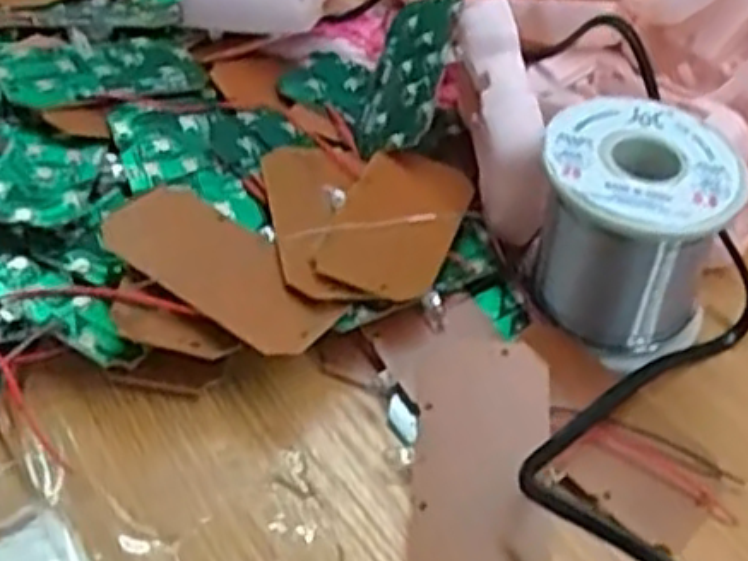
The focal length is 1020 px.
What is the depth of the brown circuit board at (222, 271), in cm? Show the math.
Opposite edges: (126, 203), (321, 336)
Actual size ≈ 7.2 cm
Apparent size = √((321 − 126)² + (336 − 203)²) = 236 px
Depth = focal length × actual size ÷ apparent size = 1020 × 7.2 ÷ 236 = 31.1 cm
